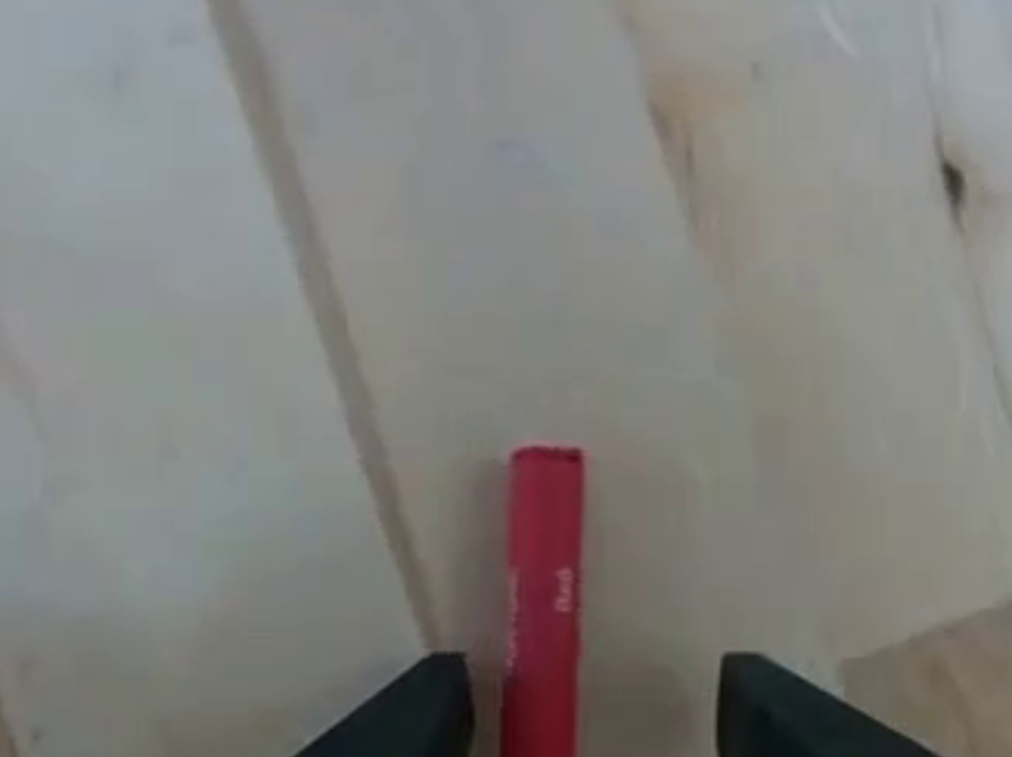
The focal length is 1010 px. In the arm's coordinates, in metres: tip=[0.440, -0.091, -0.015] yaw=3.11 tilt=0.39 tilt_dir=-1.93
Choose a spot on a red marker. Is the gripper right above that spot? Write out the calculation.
Red marker: pixel (538, 690)
Where the gripper would land: (596, 707)
Gap right in the image: about -0.009 m
Gap up in the image: about 0.005 m
Image right, in the arm's axes = (cos(yaw), sin(yaw)) = (cos(3.11), sin(3.11)) = (-1.000, 0.032)
Image up, in the arm's axes = (-sin(yaw), cos(yaw)) = (-0.032, -1.000)
Move = gap right * image right + gap up * image up = -0.009 * (-1.000, 0.032) + 0.005 * (-0.032, -1.000) = (0.009, -0.005) m
Target = tip + move = (0.440, -0.091) + (0.009, -0.005) = (0.449, -0.096) m
Distance to move = sqrt(0.009^2 + (-0.005)^2) = 0.010 m
Lined up (within 0.02 m)? 0.010 < 0.02, so yes
